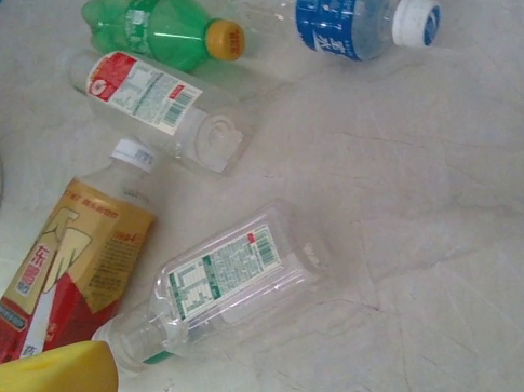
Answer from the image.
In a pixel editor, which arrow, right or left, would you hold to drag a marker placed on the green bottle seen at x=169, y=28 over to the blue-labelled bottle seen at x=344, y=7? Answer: Right
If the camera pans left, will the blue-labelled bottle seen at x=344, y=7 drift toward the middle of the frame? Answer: No
